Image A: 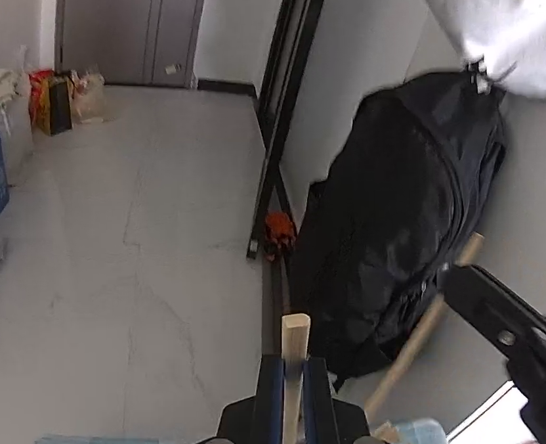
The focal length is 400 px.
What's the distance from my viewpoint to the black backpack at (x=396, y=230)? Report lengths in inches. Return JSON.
{"value_in": 17.4}
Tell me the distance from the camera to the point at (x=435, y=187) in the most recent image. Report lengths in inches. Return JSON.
{"value_in": 16.0}
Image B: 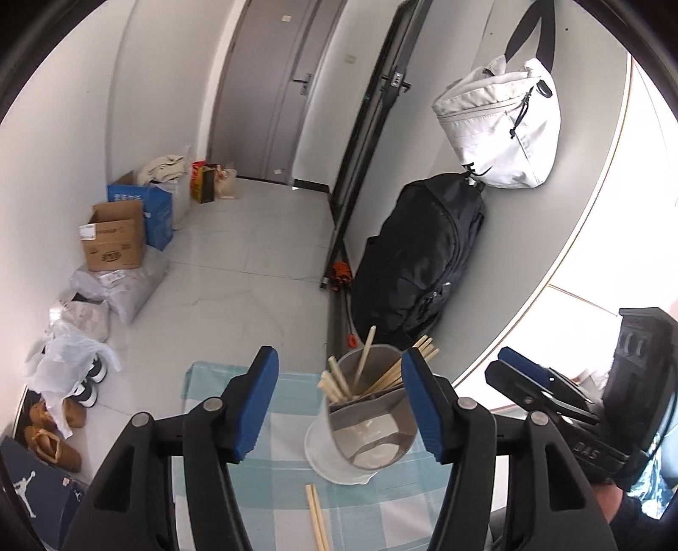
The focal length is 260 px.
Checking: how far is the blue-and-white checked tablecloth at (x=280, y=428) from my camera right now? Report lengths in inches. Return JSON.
{"value_in": 12.5}
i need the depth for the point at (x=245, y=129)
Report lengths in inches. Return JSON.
{"value_in": 73.5}
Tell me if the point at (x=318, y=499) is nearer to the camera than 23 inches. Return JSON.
{"value": true}
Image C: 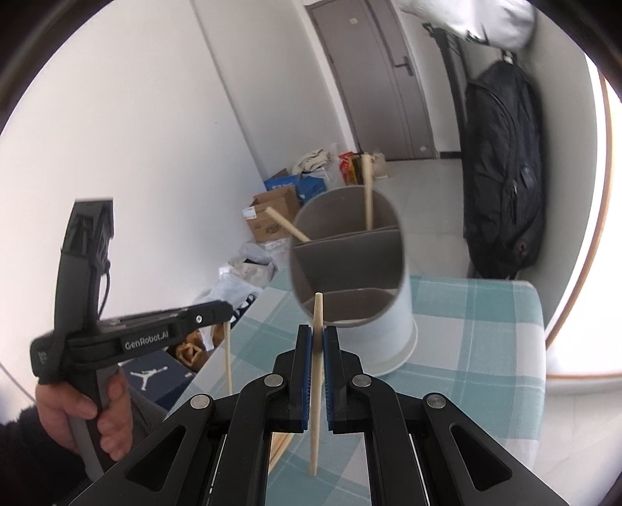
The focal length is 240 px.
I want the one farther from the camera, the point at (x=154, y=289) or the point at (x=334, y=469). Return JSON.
{"value": "point at (x=154, y=289)"}
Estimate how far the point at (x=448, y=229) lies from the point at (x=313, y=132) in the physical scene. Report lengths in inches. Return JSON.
{"value_in": 53.7}
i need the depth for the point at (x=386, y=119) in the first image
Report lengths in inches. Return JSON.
{"value_in": 18.7}
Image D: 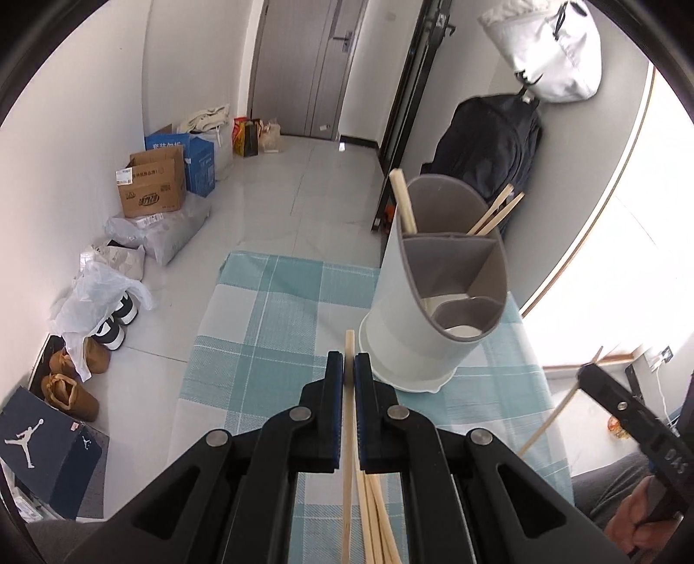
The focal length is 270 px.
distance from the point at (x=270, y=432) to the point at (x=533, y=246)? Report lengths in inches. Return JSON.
{"value_in": 21.4}
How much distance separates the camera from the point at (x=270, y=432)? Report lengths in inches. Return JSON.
{"value_in": 2.6}
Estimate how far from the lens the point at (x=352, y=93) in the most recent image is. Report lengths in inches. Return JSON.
{"value_in": 69.8}
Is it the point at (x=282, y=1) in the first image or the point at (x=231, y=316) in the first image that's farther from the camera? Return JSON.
{"value": "point at (x=282, y=1) in the first image"}
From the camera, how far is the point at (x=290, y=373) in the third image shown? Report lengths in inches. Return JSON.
{"value_in": 3.1}
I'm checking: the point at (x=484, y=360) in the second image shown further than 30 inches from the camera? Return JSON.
{"value": false}
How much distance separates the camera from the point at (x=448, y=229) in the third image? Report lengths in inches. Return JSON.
{"value_in": 41.8}
